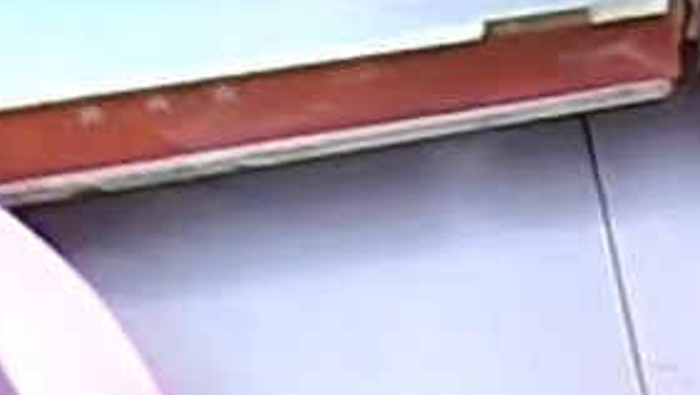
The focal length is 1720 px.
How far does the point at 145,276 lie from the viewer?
1.971ft

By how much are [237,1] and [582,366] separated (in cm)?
16.7

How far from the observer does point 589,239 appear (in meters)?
0.585

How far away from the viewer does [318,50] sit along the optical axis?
1.805 ft

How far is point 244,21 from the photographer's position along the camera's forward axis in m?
0.551

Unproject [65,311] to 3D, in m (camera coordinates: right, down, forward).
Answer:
(-0.067, 0.027, 0.423)

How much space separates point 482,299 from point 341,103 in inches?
4.15

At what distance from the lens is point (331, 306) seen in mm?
590

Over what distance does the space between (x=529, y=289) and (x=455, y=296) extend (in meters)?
0.026

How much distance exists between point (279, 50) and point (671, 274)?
15.4cm

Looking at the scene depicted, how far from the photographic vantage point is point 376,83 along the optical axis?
0.513m

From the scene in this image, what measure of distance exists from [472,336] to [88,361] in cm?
20.0

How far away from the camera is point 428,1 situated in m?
0.529

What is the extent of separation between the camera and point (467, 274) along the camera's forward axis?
59.0cm

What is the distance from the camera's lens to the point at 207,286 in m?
0.597

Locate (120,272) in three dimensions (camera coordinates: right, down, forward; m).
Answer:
(-0.078, 0.025, 0.603)

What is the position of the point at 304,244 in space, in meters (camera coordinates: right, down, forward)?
(-0.015, 0.016, 0.592)

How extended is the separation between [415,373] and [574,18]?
143 millimetres
